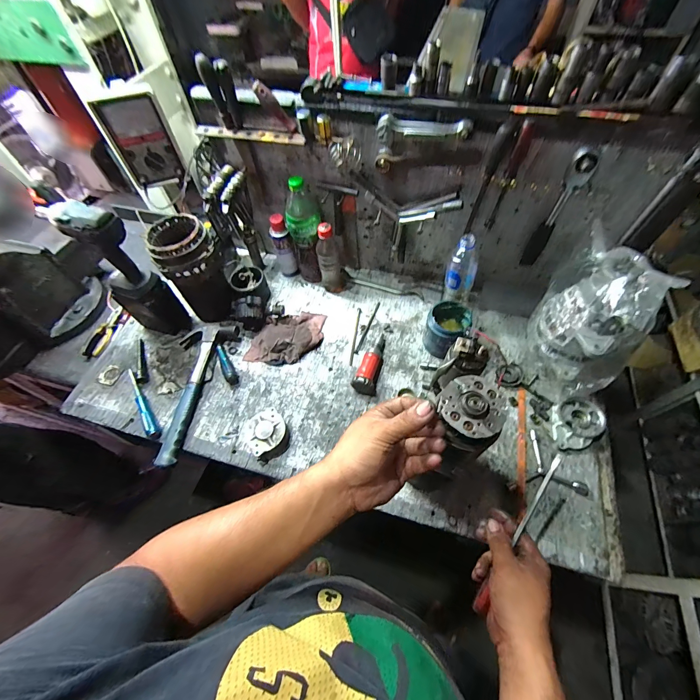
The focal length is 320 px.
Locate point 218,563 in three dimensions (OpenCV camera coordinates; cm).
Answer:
(-13.1, 21.2, 32.2)

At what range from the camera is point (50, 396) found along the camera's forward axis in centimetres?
112.6

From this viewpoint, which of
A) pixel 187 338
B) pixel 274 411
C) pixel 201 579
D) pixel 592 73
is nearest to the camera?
pixel 201 579

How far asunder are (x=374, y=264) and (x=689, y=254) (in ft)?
4.895

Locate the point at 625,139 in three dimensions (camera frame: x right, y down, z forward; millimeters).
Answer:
(431, -329, 508)

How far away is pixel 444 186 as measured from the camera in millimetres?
647

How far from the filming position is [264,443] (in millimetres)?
623

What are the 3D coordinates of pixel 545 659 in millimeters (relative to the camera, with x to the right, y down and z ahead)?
(204, 323, 338)

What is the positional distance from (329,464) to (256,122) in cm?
66.7

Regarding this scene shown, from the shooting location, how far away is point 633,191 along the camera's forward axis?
56.6cm

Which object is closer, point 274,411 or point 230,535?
point 230,535

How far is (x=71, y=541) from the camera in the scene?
1.368 m

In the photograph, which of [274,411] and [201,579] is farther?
[274,411]

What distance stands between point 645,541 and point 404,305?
1492 millimetres

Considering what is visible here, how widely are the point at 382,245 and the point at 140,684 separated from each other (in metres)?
0.803

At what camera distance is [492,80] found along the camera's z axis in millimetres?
498

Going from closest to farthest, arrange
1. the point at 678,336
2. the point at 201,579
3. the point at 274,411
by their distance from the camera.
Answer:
the point at 201,579 < the point at 274,411 < the point at 678,336

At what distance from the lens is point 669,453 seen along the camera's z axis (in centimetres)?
128.0

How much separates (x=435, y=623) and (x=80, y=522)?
1.464 meters

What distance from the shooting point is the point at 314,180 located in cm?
72.1

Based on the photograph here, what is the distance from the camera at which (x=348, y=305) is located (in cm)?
84.7

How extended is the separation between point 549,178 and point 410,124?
270 millimetres

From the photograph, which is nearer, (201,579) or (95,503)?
(201,579)
